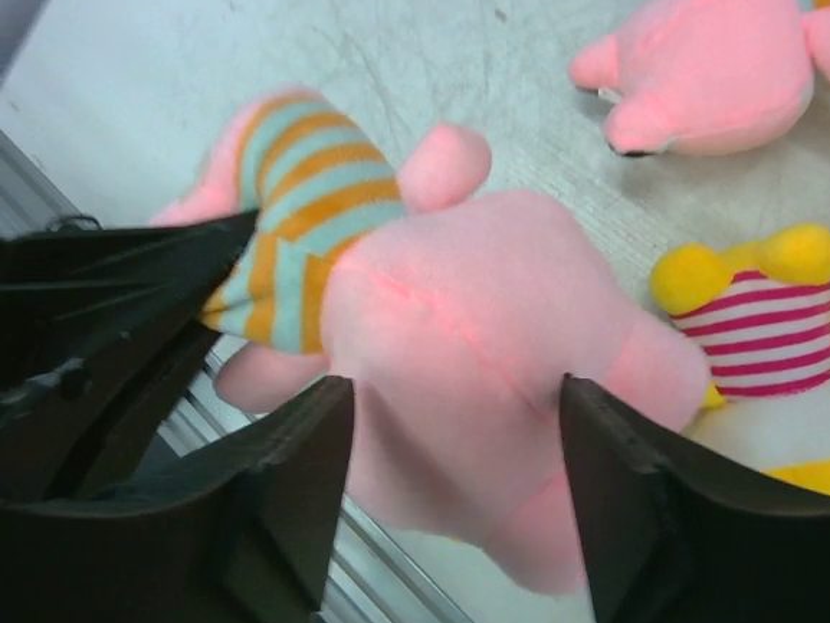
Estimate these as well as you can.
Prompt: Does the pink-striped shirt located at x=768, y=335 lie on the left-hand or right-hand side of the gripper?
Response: right

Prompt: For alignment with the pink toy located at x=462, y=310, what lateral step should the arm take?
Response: right 4mm

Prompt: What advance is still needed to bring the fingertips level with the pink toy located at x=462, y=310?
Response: 17mm

